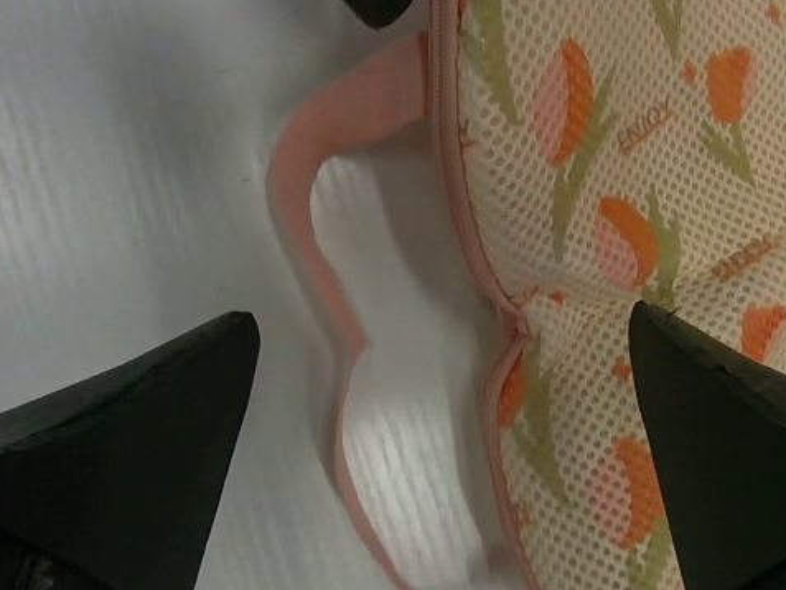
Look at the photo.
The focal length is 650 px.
(1) Estimate how far the bag at pixel (674, 86) sits to the left or right of the gripper tips.
Solution: right by 64 mm
(2) From the tips of the fingers, how far forward along the approach axis is the bag at pixel (674, 86)?
Solution: approx. 67 mm
